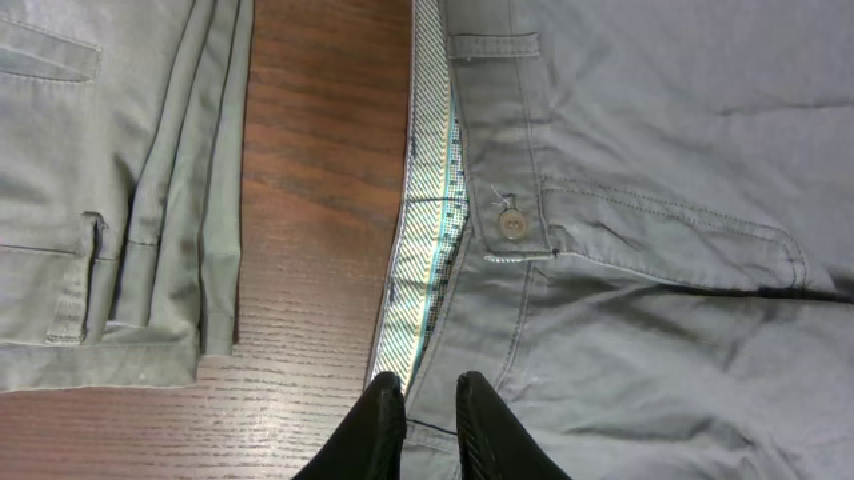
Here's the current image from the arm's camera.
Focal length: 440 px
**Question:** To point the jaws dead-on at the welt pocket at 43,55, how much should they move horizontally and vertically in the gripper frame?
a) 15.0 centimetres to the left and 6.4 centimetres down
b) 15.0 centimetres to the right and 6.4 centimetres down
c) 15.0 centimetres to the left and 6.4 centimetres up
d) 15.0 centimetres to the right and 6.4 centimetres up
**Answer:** c) 15.0 centimetres to the left and 6.4 centimetres up

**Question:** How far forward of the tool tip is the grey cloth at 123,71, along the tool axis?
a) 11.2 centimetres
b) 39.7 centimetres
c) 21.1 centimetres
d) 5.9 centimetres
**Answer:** a) 11.2 centimetres

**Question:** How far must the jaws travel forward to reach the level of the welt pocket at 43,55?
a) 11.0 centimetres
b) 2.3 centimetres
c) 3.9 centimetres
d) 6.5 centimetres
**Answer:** a) 11.0 centimetres

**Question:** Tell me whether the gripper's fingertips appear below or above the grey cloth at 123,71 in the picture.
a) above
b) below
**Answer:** b) below

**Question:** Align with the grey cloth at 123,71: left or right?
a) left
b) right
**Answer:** a) left

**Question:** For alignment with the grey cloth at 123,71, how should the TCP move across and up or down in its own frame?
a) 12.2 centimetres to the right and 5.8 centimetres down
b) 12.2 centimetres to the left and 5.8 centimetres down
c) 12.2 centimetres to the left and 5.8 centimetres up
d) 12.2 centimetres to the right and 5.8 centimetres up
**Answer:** c) 12.2 centimetres to the left and 5.8 centimetres up

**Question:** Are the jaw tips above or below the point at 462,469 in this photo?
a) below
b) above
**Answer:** b) above

